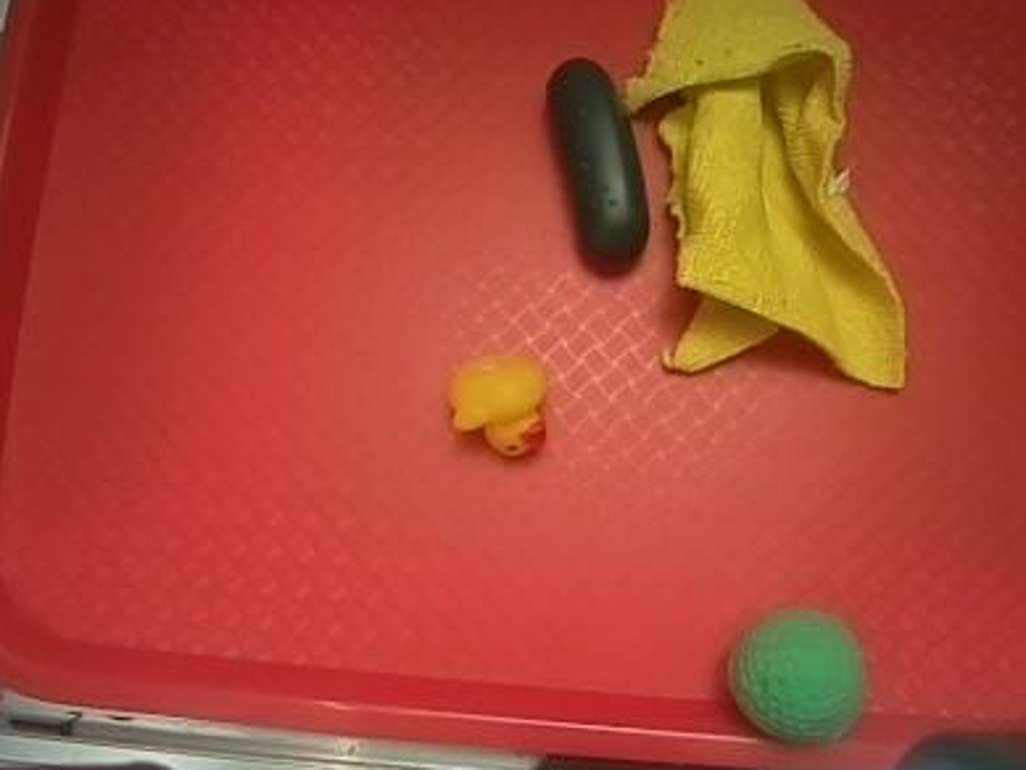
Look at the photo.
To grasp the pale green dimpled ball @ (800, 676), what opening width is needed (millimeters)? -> Roughly 41 mm
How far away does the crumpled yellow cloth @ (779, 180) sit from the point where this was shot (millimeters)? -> Roughly 289 mm
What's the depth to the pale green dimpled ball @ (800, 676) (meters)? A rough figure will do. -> Roughly 0.26 m
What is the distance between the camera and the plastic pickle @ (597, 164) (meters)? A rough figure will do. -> Roughly 0.28 m
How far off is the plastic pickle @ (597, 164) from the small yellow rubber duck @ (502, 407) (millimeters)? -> Roughly 86 mm
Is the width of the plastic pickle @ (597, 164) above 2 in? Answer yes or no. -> No
